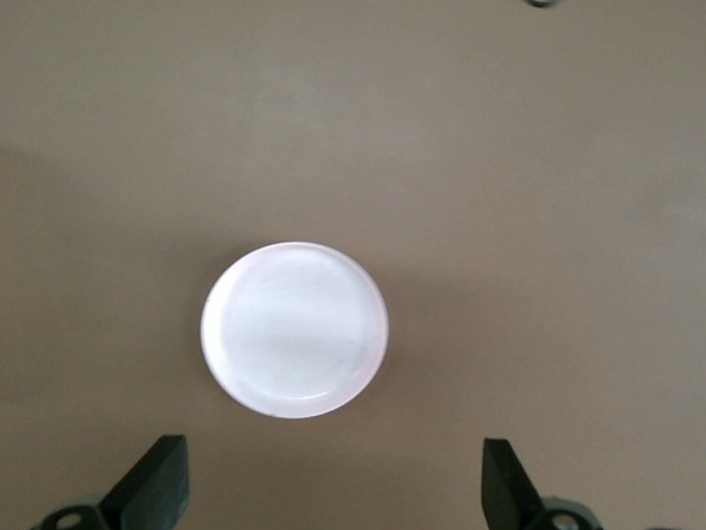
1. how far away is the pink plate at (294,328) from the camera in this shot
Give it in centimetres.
52.5
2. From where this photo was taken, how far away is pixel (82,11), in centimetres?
46.8
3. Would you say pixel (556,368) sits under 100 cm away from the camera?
yes
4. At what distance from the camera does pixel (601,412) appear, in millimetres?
564
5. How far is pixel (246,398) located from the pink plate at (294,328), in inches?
3.4
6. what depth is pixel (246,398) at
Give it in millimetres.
523
